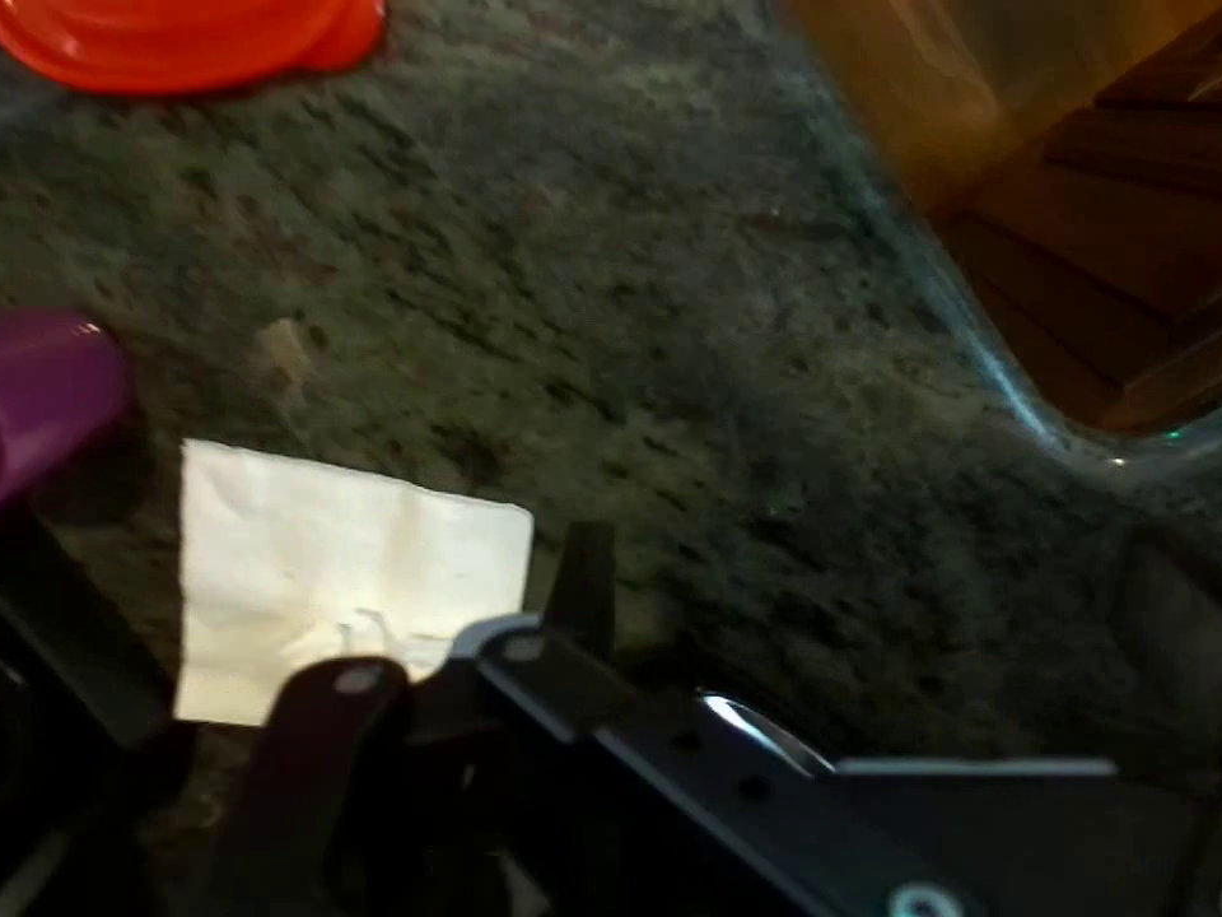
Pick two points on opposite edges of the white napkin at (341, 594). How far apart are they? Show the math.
Physical span ≈ 15.8 cm
Edges: (180, 579), (518, 611)
Span in pixels = √((518 − 180)² + (611 − 579)²) = 340 px
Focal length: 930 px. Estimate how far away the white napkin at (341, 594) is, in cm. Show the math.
Depth = focal length × physical span ÷ span in pixels = 930 × 15.8 ÷ 340 = 43.2 cm
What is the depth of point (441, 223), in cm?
37.6
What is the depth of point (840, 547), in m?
0.416
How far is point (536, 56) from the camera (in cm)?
35.0
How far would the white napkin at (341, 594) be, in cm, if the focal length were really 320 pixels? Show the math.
Depth = focal length × physical span ÷ span in pixels = 320 × 15.8 ÷ 340 = 14.9 cm
